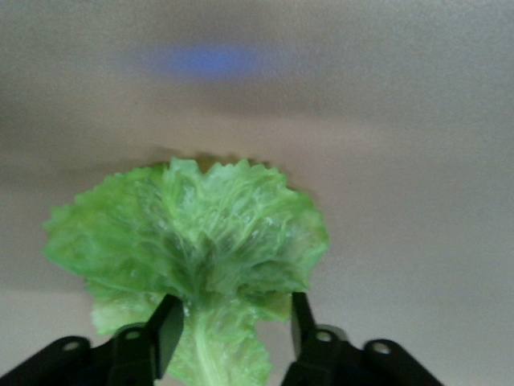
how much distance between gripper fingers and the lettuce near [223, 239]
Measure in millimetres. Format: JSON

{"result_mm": 59}

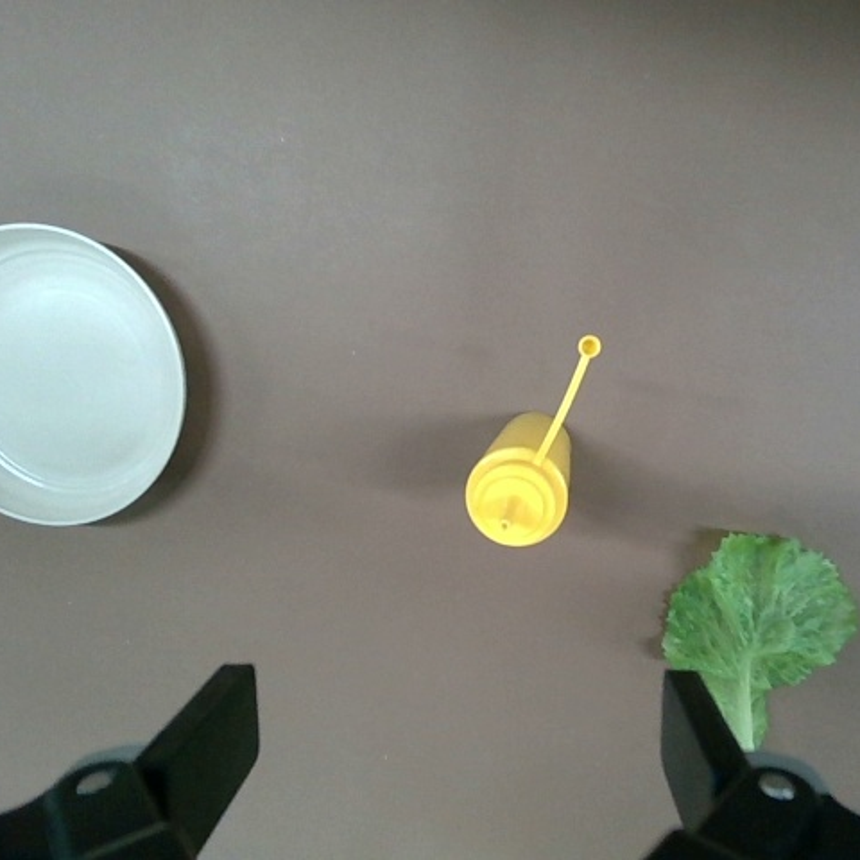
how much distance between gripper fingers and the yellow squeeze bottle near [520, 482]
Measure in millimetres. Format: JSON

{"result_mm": 150}

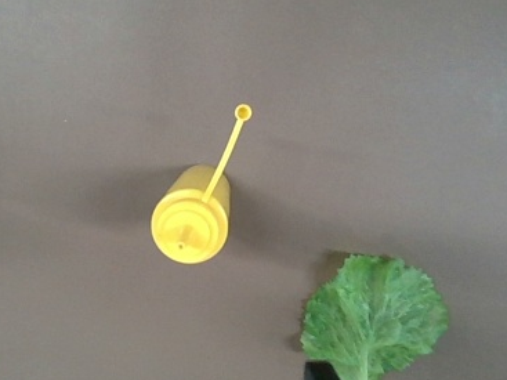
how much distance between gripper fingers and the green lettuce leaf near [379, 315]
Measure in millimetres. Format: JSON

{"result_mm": 341}

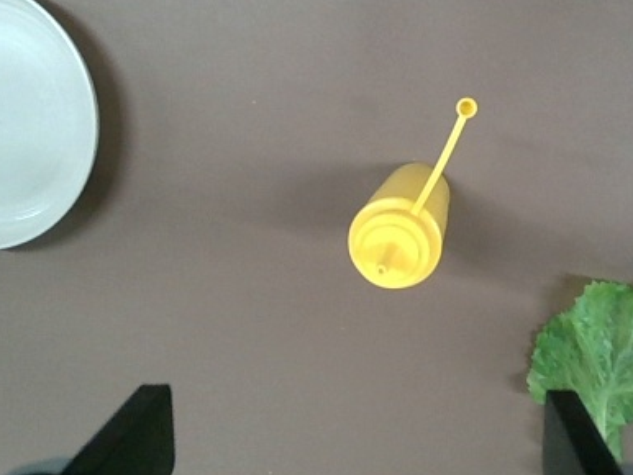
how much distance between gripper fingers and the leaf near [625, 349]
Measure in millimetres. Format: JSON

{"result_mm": 329}

